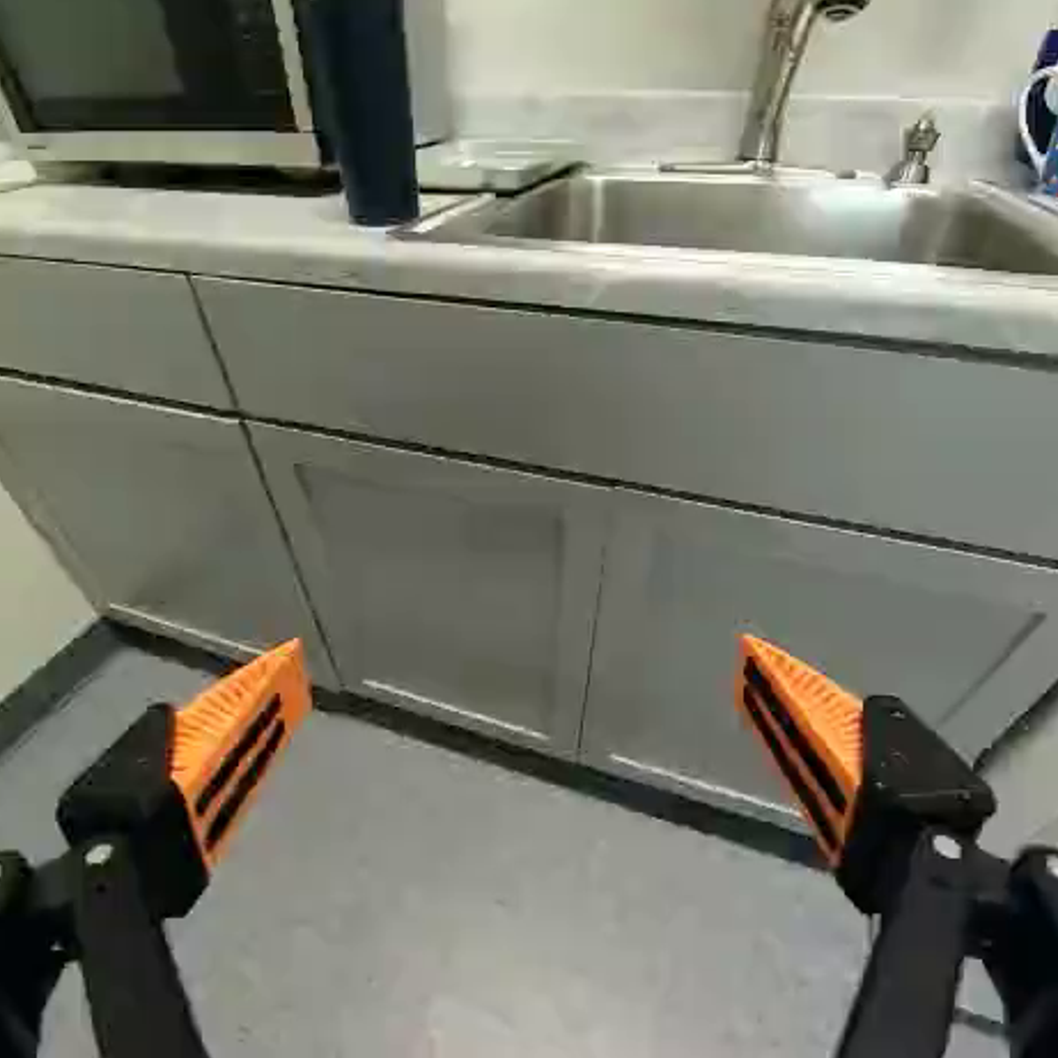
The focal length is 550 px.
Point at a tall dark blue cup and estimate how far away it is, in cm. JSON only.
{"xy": [368, 106], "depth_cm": 47.8}
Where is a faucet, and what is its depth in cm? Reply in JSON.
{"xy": [774, 65], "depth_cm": 66.2}
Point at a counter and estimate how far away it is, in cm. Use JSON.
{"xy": [109, 230], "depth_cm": 56.6}
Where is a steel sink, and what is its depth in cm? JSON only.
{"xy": [1047, 239], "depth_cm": 49.4}
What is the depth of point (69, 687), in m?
1.113
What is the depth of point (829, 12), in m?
0.517
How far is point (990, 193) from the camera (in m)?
0.651
